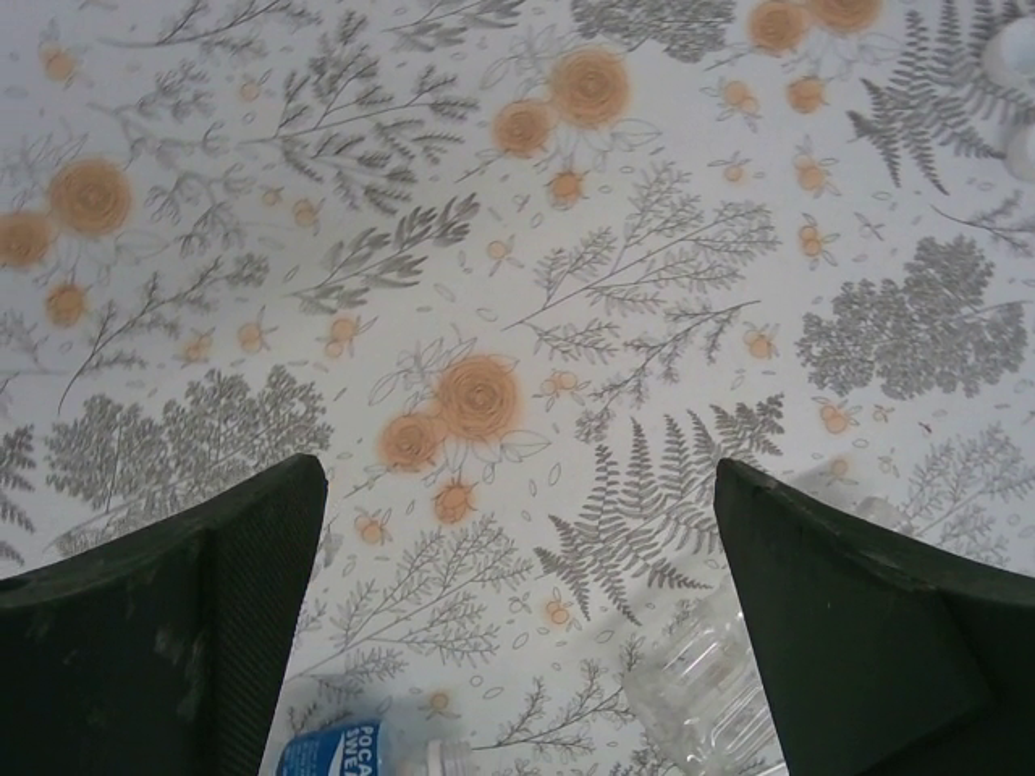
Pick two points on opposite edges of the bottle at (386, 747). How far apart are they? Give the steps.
Actual size ≈ 9.4 cm
Opposite edges: (287, 747), (469, 747)
Size in the image = 469 - 287 = 182 px
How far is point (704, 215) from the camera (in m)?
0.336
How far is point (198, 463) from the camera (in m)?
0.326
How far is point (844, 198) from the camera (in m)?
0.340
